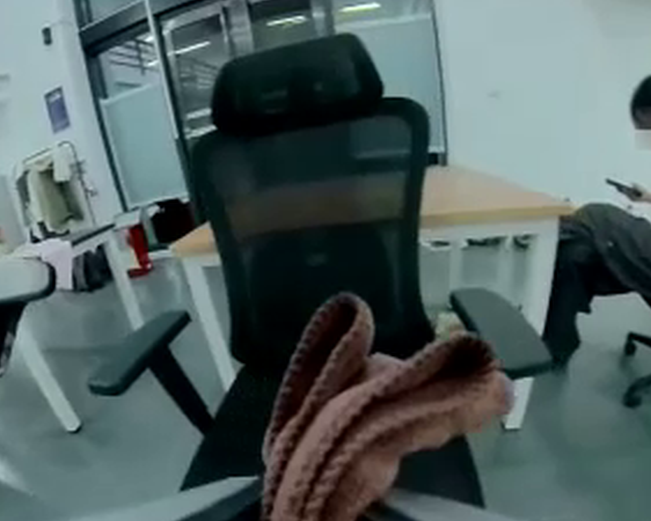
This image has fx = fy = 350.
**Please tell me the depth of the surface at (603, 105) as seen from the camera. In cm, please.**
251.4 centimetres

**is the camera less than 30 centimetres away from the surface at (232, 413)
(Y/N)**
N

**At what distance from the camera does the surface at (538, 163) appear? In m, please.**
2.756 metres

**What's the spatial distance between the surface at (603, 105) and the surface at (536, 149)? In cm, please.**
74.9 centimetres

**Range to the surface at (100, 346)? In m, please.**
1.942 metres

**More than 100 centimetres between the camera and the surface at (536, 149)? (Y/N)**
Y

